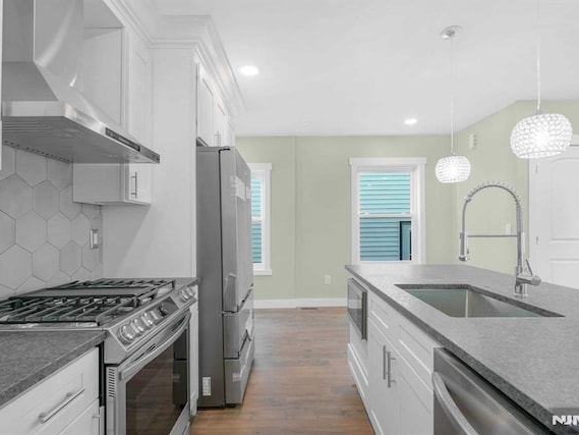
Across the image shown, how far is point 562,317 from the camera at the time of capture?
119cm

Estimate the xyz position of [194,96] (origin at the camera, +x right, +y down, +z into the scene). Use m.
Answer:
(-0.64, -0.82, 2.34)

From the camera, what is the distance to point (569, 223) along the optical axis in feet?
12.8

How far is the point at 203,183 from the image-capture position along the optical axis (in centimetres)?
234

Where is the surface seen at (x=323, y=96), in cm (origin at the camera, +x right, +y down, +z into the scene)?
(36, -129, 370)

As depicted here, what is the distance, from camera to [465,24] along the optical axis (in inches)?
95.6

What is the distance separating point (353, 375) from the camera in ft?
8.65

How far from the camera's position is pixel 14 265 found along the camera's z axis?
5.22 feet

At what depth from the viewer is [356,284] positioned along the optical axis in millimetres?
2397

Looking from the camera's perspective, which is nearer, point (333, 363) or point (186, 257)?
point (186, 257)

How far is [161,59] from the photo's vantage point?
2.32 m

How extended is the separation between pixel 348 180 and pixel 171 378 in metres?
4.15

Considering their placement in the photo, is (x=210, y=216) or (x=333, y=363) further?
(x=333, y=363)

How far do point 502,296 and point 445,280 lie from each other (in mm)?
425

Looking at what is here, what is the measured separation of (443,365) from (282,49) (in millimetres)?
2504

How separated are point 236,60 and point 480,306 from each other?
2522mm

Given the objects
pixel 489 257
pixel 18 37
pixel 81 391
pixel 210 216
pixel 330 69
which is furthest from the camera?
pixel 489 257

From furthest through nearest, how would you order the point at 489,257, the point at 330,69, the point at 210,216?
the point at 489,257
the point at 330,69
the point at 210,216

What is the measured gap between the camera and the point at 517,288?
1604mm

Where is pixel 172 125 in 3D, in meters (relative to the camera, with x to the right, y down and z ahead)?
(-0.78, -0.61, 2.32)

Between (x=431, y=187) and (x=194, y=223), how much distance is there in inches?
165

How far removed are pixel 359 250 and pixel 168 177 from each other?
3.69 meters

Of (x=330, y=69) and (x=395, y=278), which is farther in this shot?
(x=330, y=69)
